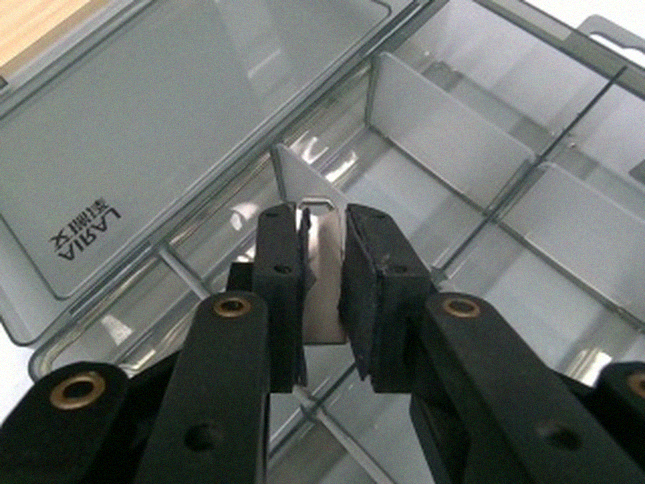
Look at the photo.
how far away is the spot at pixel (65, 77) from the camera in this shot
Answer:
Looks like 19.2 centimetres.
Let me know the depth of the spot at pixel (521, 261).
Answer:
That's 16.4 centimetres.
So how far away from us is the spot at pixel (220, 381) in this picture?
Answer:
Somewhere near 5.5 centimetres.
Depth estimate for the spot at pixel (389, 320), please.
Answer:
That's 8.1 centimetres.
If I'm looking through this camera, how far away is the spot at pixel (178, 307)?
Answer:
Approximately 16.0 centimetres.
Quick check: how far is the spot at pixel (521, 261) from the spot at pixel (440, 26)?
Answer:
Best guess: 9.8 centimetres.
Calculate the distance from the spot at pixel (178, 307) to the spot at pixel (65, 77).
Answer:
12.3 centimetres or so.
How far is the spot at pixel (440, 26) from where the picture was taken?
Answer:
The camera is 17.9 centimetres from the spot at pixel (440, 26).
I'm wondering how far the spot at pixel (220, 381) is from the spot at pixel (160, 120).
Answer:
15.5 centimetres
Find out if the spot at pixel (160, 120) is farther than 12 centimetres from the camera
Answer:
yes
